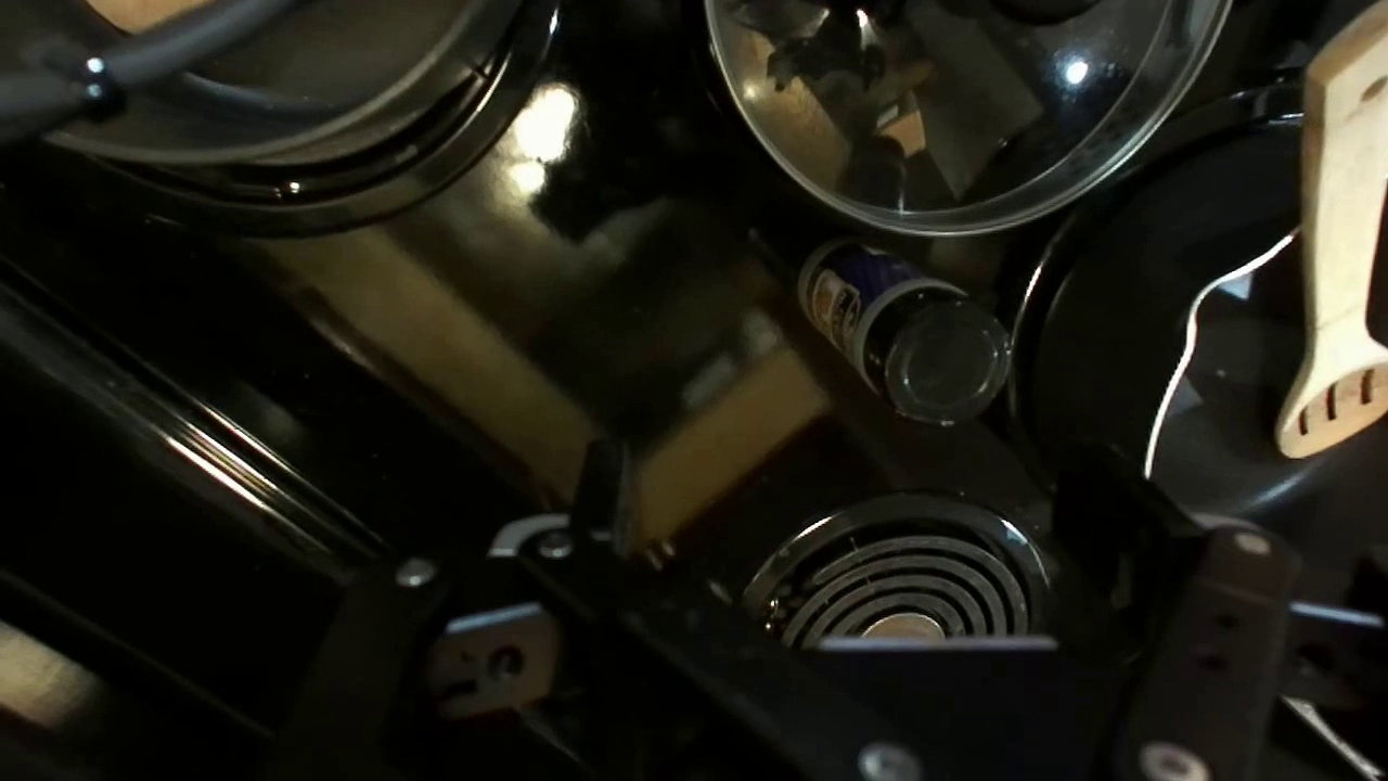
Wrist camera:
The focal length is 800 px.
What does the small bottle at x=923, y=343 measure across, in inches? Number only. 1.6
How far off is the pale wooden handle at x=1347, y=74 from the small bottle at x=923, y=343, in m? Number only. 0.121
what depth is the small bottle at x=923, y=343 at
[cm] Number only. 25.2
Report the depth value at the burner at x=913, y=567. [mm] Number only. 418
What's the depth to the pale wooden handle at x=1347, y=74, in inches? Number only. 7.6
